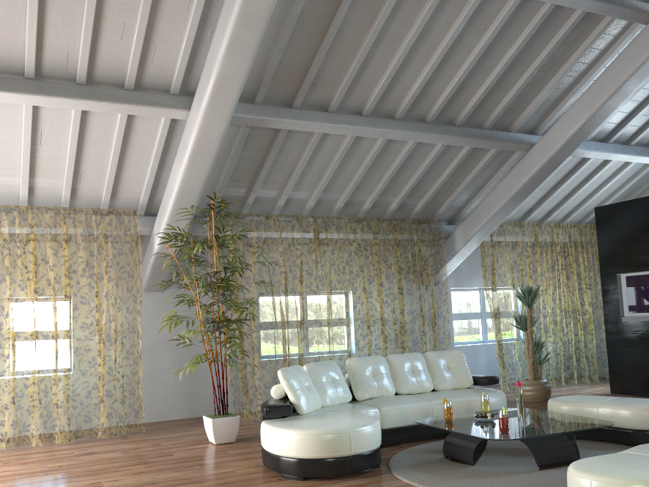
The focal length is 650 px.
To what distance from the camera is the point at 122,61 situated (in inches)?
232

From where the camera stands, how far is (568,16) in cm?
681

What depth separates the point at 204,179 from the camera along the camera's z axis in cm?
668

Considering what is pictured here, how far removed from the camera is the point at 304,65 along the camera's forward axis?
6.48 metres

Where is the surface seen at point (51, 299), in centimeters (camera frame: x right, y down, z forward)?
(-566, 117, 1337)

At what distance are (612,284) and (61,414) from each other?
33.6 feet

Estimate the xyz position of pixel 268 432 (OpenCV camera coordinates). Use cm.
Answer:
(-44, 149, 510)

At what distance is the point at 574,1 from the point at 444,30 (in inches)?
48.6

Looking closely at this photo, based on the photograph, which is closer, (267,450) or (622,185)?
(267,450)

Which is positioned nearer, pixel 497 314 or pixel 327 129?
pixel 327 129

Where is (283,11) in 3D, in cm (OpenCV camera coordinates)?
(-37, -208, 587)

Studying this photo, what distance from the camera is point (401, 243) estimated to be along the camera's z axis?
14.5 metres

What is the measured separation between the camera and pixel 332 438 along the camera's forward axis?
481cm

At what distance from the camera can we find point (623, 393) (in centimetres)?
881

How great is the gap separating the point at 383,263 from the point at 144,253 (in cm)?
690

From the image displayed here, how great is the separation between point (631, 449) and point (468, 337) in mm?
6943

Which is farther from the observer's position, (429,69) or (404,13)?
(429,69)

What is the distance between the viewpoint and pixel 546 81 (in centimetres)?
762

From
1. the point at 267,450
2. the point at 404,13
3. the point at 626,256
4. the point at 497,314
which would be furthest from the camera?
the point at 497,314

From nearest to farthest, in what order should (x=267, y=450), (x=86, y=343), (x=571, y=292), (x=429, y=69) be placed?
(x=267, y=450), (x=429, y=69), (x=86, y=343), (x=571, y=292)

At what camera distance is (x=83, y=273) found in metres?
13.4

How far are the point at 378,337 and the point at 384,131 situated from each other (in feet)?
23.8

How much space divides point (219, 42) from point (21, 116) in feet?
7.19
